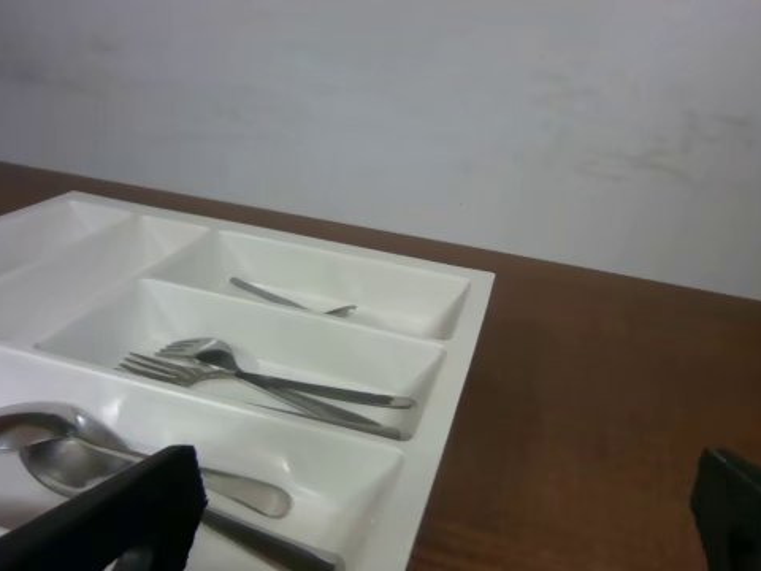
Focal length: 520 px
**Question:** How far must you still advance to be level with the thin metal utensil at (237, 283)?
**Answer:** It's 36.7 centimetres.

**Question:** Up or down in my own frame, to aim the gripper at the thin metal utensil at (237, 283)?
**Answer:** It's down in the gripper's frame.

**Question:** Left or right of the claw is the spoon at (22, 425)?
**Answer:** My answer: left.

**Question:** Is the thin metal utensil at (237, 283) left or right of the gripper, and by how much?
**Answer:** 19.6 centimetres left, more or less.

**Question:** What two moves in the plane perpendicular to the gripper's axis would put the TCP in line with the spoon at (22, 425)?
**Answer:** It's 23.6 centimetres left and 12.0 centimetres down.

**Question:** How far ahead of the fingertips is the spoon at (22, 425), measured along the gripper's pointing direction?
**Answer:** The spoon at (22, 425): 15.3 centimetres.

